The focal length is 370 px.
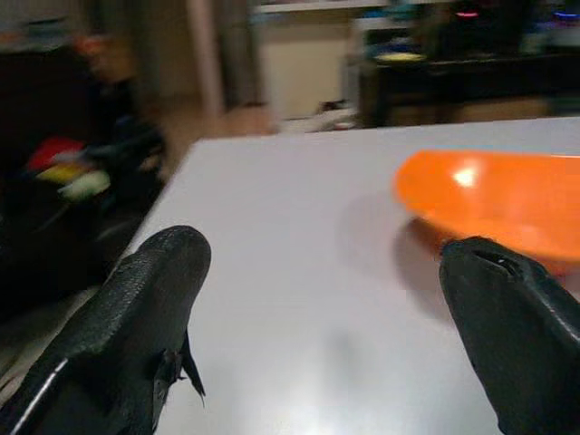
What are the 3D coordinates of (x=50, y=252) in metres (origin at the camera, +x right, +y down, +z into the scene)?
(-0.596, 0.081, 0.890)

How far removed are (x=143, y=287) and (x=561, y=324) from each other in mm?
72

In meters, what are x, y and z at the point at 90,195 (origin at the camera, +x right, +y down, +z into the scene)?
(-0.536, -0.063, 0.958)

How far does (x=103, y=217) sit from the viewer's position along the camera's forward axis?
3.263 feet

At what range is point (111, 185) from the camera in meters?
0.99

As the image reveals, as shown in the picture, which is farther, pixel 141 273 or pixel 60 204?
pixel 60 204

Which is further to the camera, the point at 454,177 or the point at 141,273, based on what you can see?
the point at 454,177

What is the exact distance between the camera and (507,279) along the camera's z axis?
0.07m

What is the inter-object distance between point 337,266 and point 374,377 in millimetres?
103

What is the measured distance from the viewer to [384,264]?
0.29 meters

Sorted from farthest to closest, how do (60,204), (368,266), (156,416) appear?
(60,204) > (368,266) > (156,416)

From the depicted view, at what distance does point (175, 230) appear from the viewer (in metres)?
0.09

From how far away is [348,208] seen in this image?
0.38 metres

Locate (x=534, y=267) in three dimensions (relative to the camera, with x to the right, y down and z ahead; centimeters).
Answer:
(4.8, 1.0, 7.3)

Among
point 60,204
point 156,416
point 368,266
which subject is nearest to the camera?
point 156,416

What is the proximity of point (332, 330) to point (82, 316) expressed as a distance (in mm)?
193

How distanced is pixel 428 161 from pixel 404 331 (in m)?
0.17

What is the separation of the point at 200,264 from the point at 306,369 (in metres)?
0.14

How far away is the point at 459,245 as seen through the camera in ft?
0.30

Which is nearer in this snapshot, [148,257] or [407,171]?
[148,257]

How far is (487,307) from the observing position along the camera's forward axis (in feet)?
0.26

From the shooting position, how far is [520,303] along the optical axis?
0.07 meters

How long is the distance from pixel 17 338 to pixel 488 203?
1161mm
